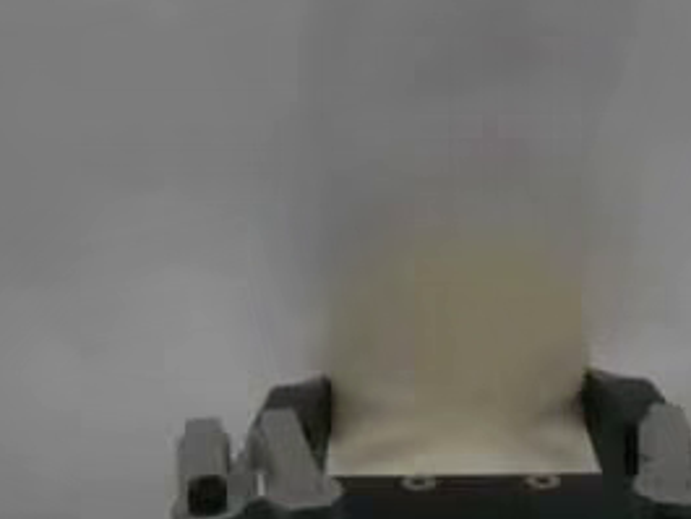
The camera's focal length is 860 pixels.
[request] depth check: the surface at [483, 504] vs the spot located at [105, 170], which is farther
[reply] Comparing the spot located at [105, 170] and the surface at [483, 504], the more distant object is the spot located at [105, 170].
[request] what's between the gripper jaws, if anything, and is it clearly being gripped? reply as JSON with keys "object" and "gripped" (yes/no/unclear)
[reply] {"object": "blurry beige or cream surface, unidentified", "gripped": "unclear"}
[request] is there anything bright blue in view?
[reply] No, nothing bright blue is in view.
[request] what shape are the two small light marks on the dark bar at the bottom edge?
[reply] They look like small oval rings.
